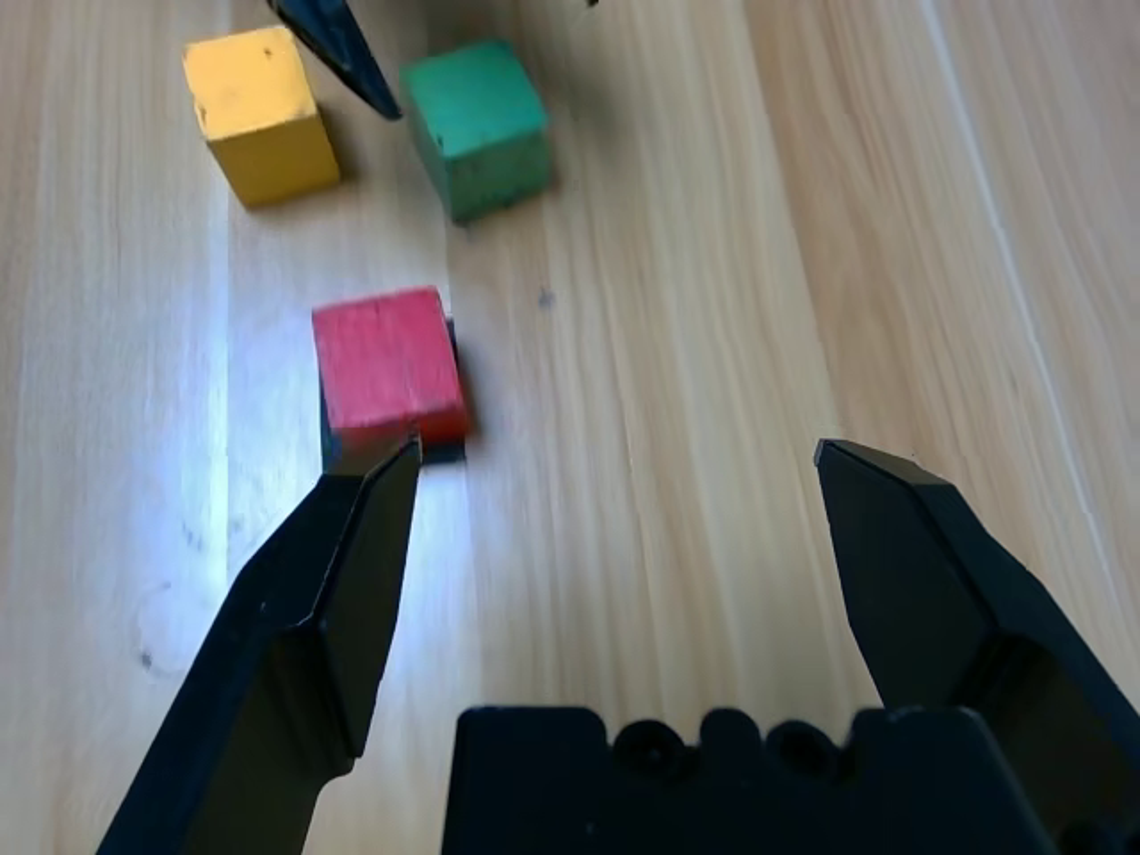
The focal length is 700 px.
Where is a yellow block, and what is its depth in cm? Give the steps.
Pixel: (259, 116)
Endpoints: (204, 133), (312, 97)
Span in the image = √((312 − 204)² + (133 − 97)²) = 114 px
True span ≈ 3.8 cm
Distance = focal length × true span ÷ span in the image = 700 × 3.8 ÷ 114 = 23.3 cm
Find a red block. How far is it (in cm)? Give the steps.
Pixel: (385, 357)
Endpoints: (322, 387), (455, 362)
Span in the image = √((455 − 322)² + (387 − 362)²) = 135 px
True span ≈ 4.1 cm
Distance = focal length × true span ÷ span in the image = 700 × 4.1 ÷ 135 = 21.3 cm
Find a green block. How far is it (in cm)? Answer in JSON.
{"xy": [476, 114], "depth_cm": 24.6}
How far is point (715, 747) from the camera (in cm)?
6.1
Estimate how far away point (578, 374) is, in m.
0.26
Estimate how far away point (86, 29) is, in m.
0.28
